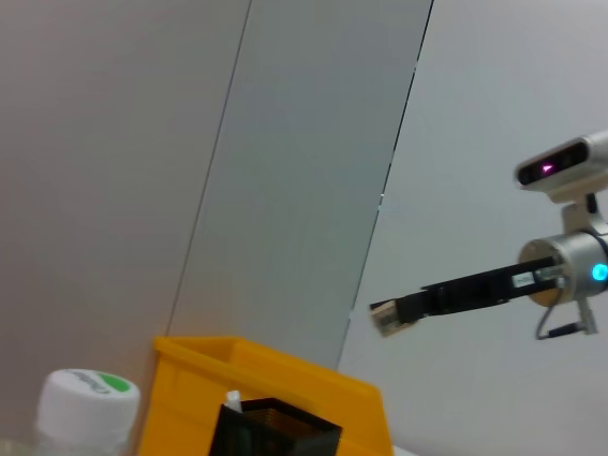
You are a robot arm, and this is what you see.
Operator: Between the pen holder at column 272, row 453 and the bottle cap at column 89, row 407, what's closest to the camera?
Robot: the bottle cap
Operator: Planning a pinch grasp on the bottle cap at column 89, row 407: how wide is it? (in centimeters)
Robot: 3.1 cm
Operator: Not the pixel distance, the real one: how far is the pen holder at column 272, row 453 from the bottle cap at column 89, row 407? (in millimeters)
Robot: 270 mm
